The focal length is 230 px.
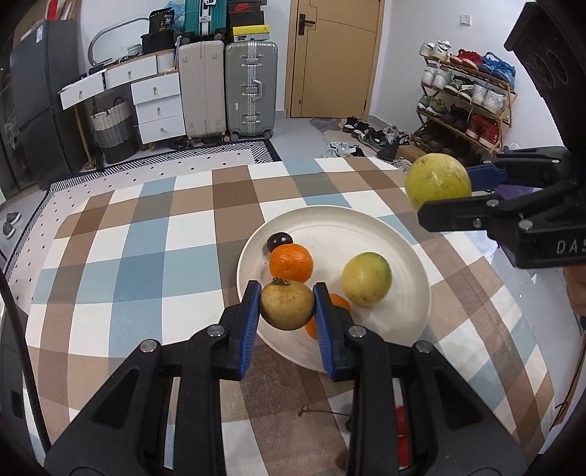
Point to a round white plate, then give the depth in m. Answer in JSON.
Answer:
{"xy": [366, 234], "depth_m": 0.336}

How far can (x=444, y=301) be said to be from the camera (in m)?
0.266

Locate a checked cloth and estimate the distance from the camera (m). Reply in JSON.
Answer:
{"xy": [121, 264], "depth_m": 0.277}

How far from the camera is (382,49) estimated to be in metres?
1.886

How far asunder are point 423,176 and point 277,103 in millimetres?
2518

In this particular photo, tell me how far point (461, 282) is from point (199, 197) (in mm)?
498

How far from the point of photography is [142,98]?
4.432 ft

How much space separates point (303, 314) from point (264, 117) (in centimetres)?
194.0

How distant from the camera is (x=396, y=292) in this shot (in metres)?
0.271

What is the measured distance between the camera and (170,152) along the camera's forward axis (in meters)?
1.750

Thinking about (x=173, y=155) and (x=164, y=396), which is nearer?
(x=164, y=396)

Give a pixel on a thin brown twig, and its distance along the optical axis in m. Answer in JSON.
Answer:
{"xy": [301, 412], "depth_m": 0.170}

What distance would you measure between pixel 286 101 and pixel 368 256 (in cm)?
248.6

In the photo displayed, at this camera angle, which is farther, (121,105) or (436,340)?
(121,105)

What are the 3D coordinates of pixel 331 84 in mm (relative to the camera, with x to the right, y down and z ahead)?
(505, -1674, 2161)

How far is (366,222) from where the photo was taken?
0.338 m

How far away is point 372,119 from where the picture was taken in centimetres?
252.4

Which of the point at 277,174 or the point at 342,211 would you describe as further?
the point at 277,174

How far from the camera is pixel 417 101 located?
1759 mm

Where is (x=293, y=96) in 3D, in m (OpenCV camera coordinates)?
(0.072, -1.493, 2.216)
